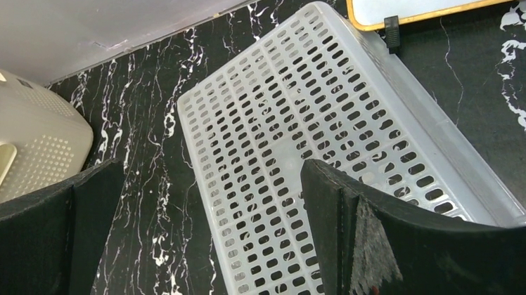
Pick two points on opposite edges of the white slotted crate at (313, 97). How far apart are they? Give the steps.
True span: about 24.9 cm
Edges: (199, 188), (437, 105)
Apparent span = sqrt((437 - 199)^2 + (188 - 105)^2) = 252 px
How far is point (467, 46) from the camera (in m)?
0.300
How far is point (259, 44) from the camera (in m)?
0.315
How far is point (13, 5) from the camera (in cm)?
56.8
